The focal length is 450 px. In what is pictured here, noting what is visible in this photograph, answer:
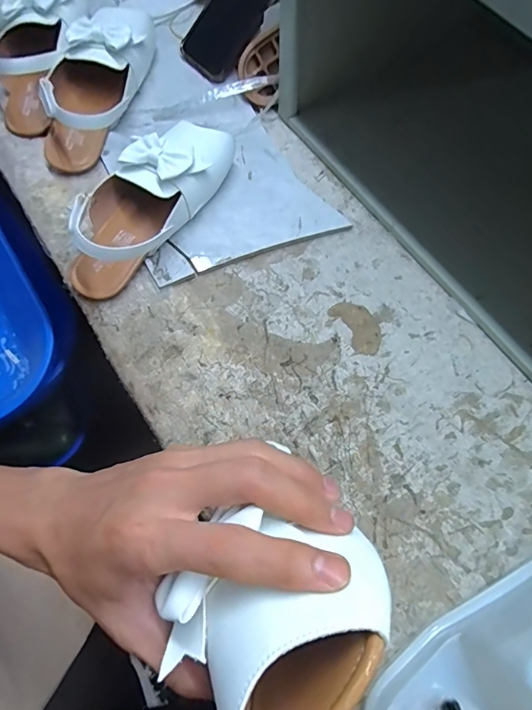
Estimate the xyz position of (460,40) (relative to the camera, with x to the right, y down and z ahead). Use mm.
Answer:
(211, -341, 483)

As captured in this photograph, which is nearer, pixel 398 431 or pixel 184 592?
pixel 184 592

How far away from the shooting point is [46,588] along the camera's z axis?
0.448m

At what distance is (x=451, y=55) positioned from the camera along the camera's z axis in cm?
48.9

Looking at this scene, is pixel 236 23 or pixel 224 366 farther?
pixel 236 23

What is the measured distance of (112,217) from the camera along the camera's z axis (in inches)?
17.62

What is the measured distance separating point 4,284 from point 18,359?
138 mm

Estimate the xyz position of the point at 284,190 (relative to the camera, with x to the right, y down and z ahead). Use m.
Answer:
(0.020, -0.174, 0.470)

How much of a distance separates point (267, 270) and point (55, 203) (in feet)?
0.777

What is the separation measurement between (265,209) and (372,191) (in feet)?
0.398

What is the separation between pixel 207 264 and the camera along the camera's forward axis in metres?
0.442

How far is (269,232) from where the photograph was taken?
0.450 metres

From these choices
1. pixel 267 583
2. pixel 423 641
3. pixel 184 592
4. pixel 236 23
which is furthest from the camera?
pixel 236 23

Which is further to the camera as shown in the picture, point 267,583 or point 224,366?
point 224,366

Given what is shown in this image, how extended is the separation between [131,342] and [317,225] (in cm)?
21.8

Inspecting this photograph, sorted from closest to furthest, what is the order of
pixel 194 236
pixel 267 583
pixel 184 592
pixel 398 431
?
pixel 267 583 → pixel 184 592 → pixel 398 431 → pixel 194 236

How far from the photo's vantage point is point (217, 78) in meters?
0.515

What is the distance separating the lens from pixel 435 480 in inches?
14.70

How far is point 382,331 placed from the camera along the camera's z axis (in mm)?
423

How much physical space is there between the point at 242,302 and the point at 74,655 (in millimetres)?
367

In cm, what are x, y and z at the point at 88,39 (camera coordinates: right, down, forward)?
(-18.2, -32.4, 45.8)

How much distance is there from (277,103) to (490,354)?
354 mm

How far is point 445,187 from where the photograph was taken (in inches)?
19.36
